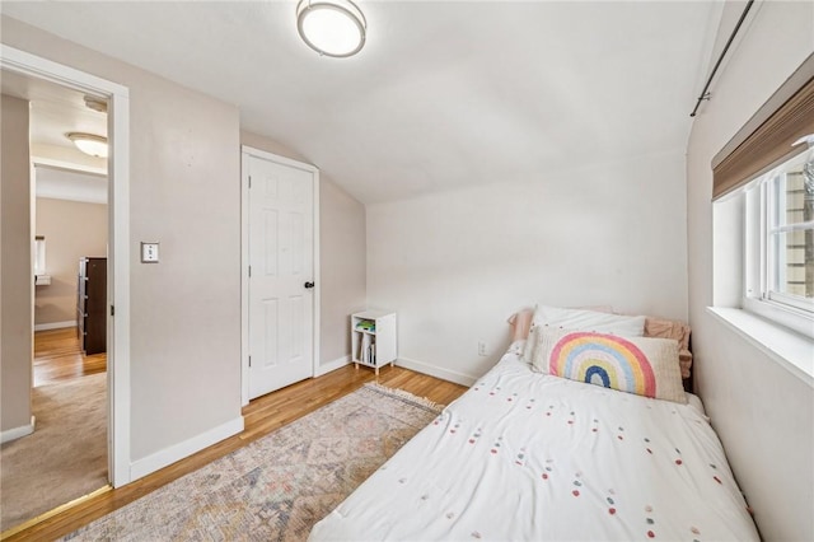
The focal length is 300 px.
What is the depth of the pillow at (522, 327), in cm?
231.3
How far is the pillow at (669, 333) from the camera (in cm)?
176.4
